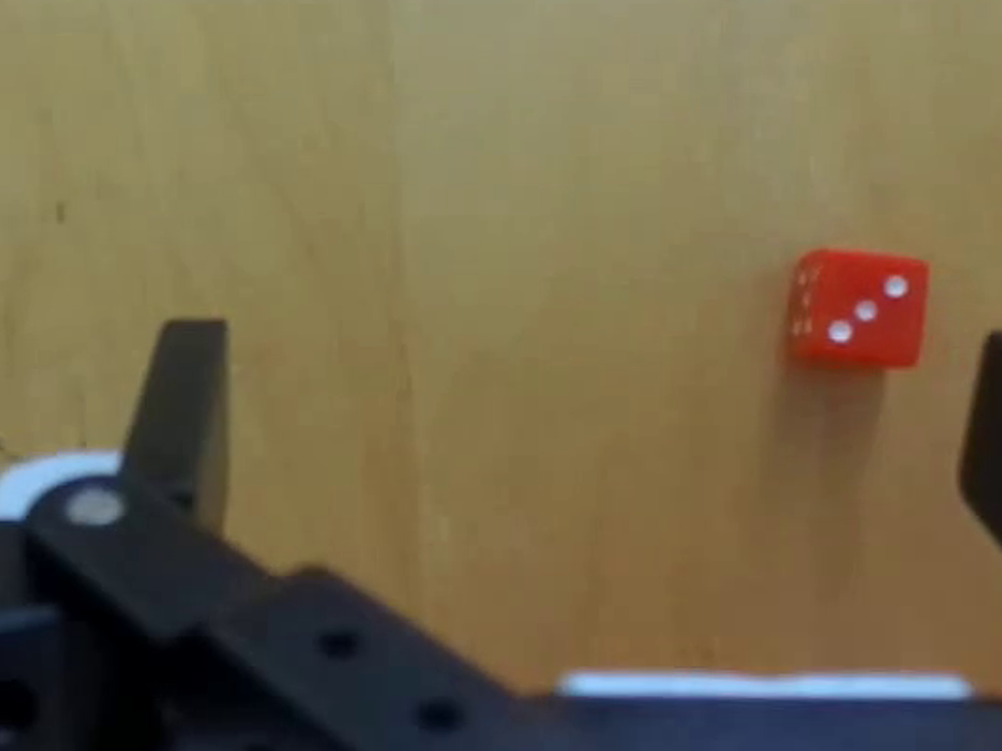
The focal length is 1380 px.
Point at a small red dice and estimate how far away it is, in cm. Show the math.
Location: (859, 292)
Endpoints: (854, 367), (861, 253)
Size in the image = √((861 − 854)² + (367 − 253)²) = 114 px
Real size ≈ 1.6 cm
Distance = focal length × real size / size in the image = 1380 × 1.6 / 114 = 19.4 cm
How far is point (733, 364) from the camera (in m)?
0.210
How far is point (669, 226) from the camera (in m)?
0.214
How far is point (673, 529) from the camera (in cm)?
20.8
